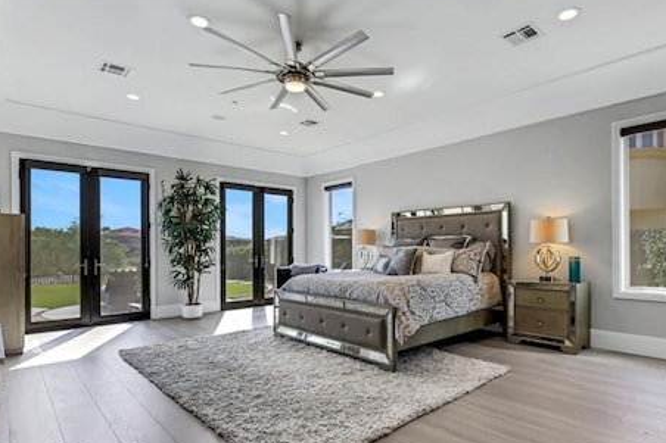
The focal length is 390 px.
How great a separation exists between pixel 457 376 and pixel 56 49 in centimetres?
466

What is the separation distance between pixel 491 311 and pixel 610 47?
303cm

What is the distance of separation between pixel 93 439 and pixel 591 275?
4824 millimetres

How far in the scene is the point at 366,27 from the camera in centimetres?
331

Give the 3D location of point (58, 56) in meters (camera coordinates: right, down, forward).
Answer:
(-2.57, -1.54, 3.99)

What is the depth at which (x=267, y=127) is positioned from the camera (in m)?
6.13

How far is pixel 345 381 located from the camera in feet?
10.3

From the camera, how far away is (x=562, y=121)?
453 centimetres

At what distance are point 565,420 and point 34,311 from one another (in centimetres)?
650

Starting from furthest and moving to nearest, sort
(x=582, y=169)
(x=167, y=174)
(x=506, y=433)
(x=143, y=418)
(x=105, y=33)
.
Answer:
1. (x=167, y=174)
2. (x=582, y=169)
3. (x=105, y=33)
4. (x=143, y=418)
5. (x=506, y=433)

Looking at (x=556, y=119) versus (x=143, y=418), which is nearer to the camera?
(x=143, y=418)

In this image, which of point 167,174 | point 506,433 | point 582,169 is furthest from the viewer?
point 167,174

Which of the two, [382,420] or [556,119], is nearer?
[382,420]

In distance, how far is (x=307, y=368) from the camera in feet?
11.5

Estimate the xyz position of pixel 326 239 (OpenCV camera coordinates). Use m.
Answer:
(-0.10, 0.39, 7.98)

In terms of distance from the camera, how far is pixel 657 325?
3658mm

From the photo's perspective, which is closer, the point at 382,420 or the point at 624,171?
the point at 382,420

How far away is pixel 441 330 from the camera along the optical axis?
3913 mm

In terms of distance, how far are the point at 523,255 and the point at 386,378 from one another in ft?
8.95

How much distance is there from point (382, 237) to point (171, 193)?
3.61m

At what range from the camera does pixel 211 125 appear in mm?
6046

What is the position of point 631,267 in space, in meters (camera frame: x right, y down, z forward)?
(3.33, 0.51, 4.01)

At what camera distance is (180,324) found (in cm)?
589
